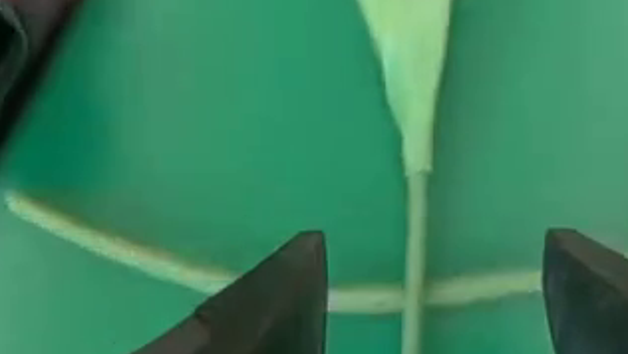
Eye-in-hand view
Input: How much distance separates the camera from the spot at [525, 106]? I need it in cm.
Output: The camera is 16.3 centimeters from the spot at [525, 106].
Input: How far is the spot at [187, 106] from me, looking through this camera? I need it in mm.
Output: 177 millimeters from the camera.
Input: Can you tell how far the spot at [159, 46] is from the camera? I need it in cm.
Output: 18.5 centimeters.
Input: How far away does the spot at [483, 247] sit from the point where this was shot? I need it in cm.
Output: Maybe 15.1 centimeters.
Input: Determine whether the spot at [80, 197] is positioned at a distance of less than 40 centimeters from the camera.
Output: Yes
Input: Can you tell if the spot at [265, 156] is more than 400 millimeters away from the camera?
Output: No
